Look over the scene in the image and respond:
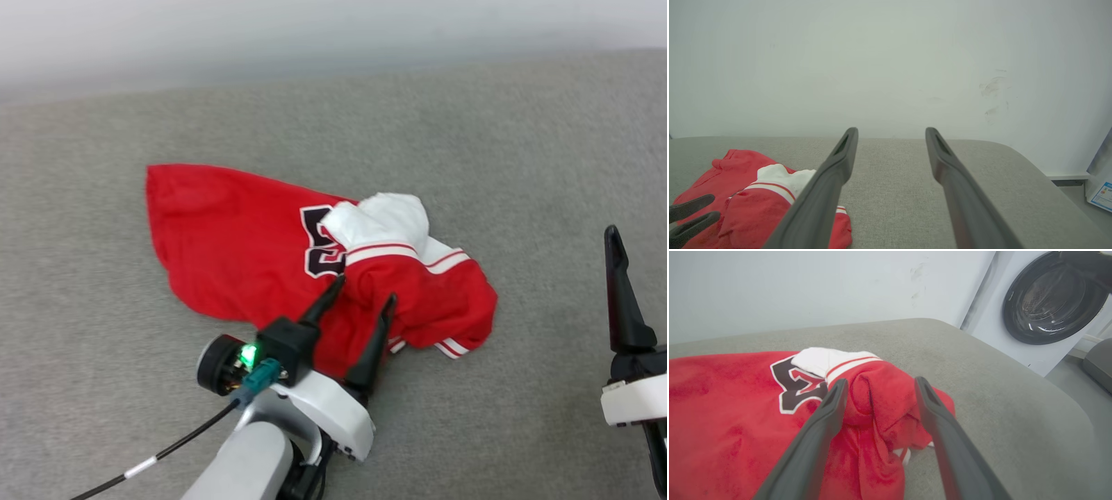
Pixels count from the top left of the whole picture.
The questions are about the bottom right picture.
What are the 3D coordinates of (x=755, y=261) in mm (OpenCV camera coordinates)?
(-310, -252, 375)

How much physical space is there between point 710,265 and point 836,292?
0.937 feet

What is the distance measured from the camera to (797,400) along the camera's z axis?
5.78 inches

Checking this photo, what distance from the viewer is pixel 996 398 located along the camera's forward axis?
0.913ft

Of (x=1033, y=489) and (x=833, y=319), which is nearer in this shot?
(x=1033, y=489)

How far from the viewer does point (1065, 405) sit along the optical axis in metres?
0.309

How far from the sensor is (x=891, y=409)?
12.3cm

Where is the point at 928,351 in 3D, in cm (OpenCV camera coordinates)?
(8.2, -4.0, 35.3)

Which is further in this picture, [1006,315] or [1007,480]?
[1006,315]

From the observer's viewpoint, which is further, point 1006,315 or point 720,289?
point 1006,315

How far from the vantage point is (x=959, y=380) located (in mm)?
295

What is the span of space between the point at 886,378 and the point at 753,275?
0.471 meters

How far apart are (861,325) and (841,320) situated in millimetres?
213

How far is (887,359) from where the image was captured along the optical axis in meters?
0.293

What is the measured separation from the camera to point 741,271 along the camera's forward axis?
1.216 ft

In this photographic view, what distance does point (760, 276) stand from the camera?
1.300ft

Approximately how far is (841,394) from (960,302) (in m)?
0.818

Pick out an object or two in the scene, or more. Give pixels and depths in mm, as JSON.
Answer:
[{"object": "dark round door", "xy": [1049, 299], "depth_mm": 698}]
